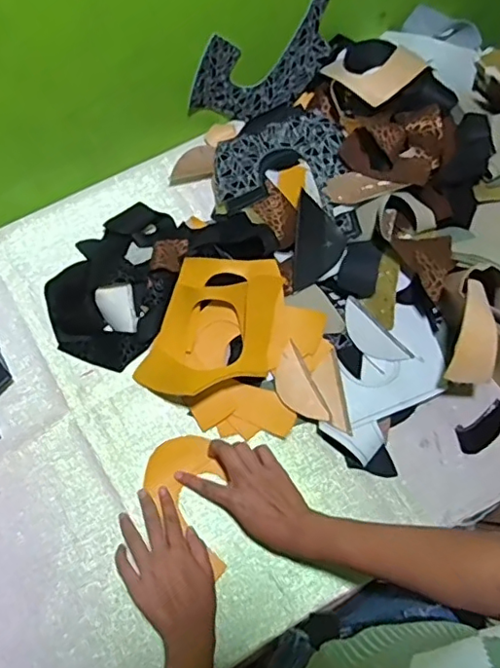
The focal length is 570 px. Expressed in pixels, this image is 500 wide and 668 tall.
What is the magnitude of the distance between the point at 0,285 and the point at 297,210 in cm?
39.1

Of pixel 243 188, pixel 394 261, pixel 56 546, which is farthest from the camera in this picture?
pixel 243 188

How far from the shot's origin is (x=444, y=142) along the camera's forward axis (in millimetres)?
733

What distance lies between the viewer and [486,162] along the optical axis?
72.9cm

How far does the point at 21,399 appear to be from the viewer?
0.666 m

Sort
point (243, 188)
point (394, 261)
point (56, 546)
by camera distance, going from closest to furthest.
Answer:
point (56, 546) → point (394, 261) → point (243, 188)

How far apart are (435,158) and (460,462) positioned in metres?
0.377

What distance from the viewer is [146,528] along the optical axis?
0.626 m

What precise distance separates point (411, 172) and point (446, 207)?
3.48 inches

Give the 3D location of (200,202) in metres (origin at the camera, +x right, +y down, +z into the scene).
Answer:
(-0.069, -0.182, 0.792)

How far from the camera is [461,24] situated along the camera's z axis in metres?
0.864

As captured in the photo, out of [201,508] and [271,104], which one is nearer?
[201,508]

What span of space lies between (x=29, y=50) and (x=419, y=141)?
0.472 meters

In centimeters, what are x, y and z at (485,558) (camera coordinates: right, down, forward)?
(18.2, 17.4, 45.2)

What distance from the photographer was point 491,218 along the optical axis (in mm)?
715

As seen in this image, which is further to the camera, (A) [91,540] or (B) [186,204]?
(B) [186,204]

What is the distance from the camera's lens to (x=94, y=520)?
0.631m

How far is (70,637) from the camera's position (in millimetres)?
588

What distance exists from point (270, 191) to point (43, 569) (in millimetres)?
537

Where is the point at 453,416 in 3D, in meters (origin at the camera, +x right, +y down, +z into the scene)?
(0.248, 0.101, 0.715)

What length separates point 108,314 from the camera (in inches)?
27.19

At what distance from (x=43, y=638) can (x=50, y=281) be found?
0.414 metres
